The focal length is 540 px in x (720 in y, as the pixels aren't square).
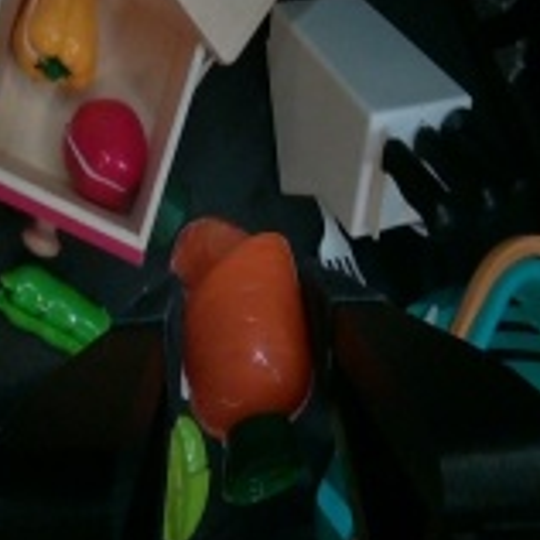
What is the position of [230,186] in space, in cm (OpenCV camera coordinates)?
(-3.2, -5.1, 43.5)

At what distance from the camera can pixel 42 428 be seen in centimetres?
7.7

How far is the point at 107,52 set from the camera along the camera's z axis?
379 millimetres

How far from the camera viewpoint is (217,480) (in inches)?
16.88

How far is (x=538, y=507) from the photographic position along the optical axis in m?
0.077

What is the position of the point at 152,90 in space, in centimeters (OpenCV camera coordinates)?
(-8.8, -10.1, 39.1)

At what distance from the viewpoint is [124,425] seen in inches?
3.11

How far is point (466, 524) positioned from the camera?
2.98 inches

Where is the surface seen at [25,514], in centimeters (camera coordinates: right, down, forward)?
(-3.2, 2.4, 6.9)

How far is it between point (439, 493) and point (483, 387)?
0.65 inches

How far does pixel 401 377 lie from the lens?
0.090 meters

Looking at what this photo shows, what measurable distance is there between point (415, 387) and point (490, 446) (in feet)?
0.044

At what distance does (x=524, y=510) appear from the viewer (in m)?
0.076

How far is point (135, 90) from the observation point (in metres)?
0.387
